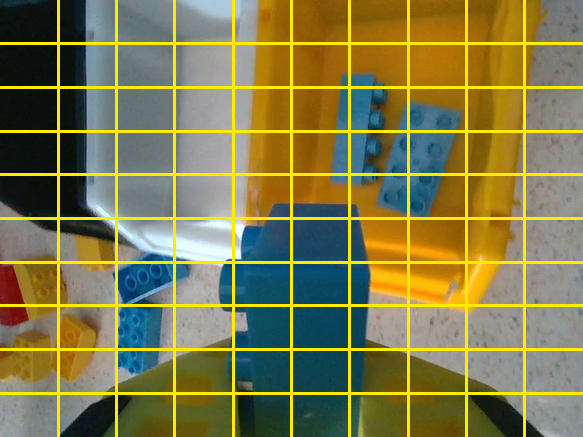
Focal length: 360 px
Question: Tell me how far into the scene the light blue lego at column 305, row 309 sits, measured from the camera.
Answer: About 5.8 cm.

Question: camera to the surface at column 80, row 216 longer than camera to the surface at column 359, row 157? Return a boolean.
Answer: True

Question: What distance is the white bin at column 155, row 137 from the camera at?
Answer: About 26.7 cm.

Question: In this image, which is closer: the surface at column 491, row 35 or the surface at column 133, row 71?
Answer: The surface at column 491, row 35.

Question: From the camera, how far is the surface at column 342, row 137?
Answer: About 20.9 cm.

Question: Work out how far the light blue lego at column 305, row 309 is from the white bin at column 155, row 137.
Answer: About 24.7 cm.

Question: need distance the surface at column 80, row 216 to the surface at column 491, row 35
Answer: About 31.2 cm.

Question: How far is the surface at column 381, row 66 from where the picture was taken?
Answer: About 22.6 cm.

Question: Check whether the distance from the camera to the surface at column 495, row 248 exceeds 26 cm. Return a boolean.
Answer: False

